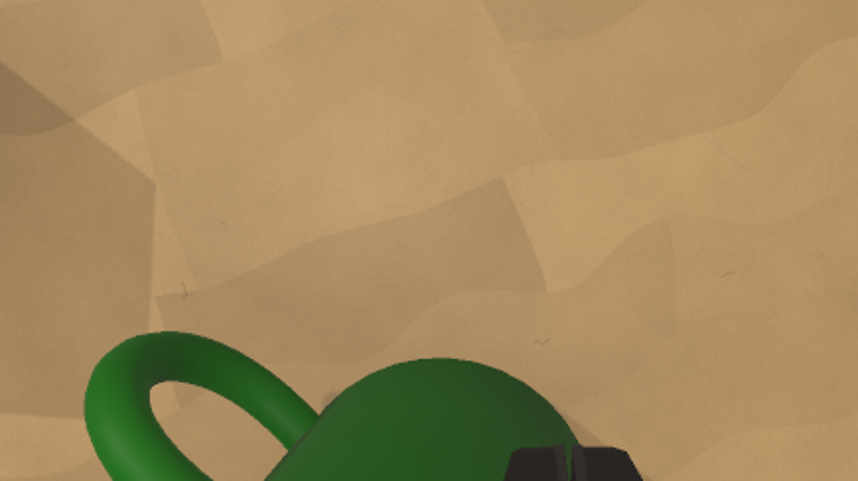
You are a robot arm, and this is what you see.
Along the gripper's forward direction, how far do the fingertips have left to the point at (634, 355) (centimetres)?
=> 8.5
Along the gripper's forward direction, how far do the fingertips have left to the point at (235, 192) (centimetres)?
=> 10.3
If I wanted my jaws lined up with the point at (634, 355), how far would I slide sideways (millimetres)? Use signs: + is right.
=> +25
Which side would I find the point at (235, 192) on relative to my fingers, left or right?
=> left
